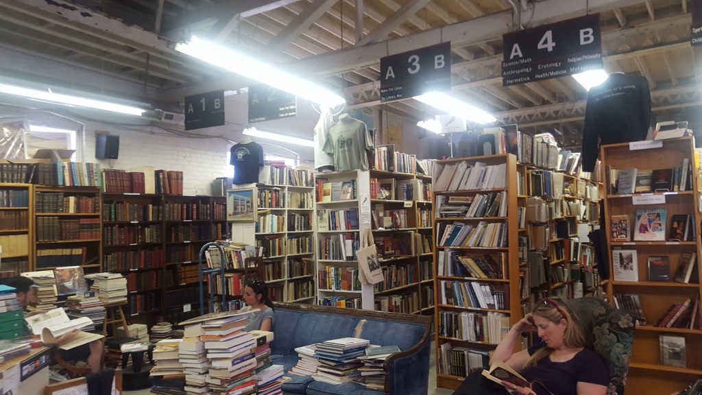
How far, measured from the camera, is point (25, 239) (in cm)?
677

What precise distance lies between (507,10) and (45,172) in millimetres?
6495

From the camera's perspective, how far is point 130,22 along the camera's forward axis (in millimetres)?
6129

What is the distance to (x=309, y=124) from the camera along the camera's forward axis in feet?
40.3

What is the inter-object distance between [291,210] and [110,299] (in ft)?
10.9

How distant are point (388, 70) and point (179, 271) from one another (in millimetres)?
5229

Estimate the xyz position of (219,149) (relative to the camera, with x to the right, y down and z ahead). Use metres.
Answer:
(-2.76, -1.00, 10.45)

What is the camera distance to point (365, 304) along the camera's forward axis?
6438 mm

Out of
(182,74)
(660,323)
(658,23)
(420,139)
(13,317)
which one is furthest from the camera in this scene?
(420,139)

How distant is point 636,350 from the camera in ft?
14.2

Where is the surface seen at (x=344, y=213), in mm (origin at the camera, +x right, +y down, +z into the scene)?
(-91, 226, 7000)

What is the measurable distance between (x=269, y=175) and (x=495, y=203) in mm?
4123

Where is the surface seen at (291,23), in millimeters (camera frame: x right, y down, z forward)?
(-739, -2166, 6219)

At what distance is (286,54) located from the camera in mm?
8875

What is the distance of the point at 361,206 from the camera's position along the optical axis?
21.9ft

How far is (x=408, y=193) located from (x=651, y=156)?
382 centimetres

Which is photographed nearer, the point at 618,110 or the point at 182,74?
the point at 618,110

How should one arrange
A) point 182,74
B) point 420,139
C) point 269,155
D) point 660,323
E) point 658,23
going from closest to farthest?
point 660,323 → point 658,23 → point 182,74 → point 269,155 → point 420,139

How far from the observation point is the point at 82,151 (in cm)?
816

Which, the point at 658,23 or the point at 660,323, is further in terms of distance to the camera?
the point at 658,23

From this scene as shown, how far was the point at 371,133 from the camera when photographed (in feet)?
22.8

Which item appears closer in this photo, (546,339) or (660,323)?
(546,339)

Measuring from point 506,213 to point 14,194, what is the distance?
6.36 m
